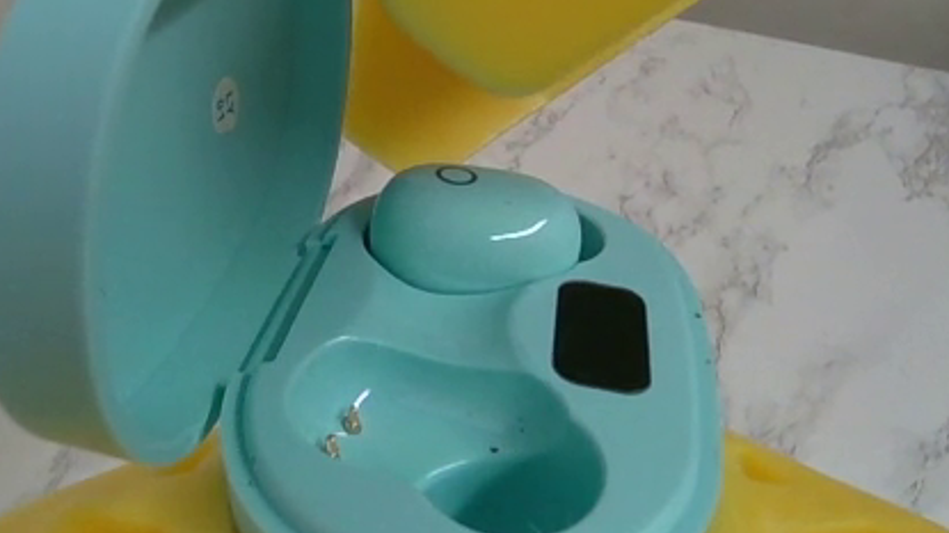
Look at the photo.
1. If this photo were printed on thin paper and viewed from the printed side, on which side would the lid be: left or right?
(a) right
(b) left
(b) left
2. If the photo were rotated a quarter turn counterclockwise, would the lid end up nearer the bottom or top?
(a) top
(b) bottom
(b) bottom
